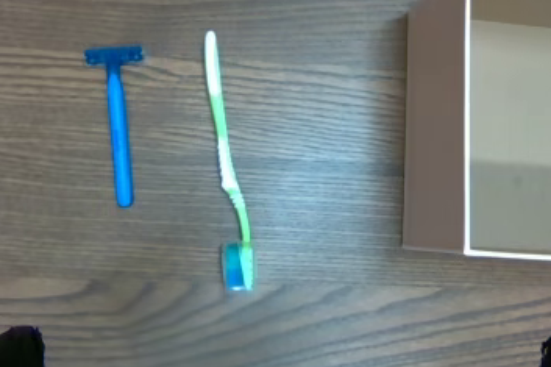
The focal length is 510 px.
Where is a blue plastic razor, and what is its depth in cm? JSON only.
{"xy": [110, 57], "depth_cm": 35.9}
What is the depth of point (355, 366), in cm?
36.4
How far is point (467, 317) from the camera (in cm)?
37.8
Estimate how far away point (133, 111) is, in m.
0.366
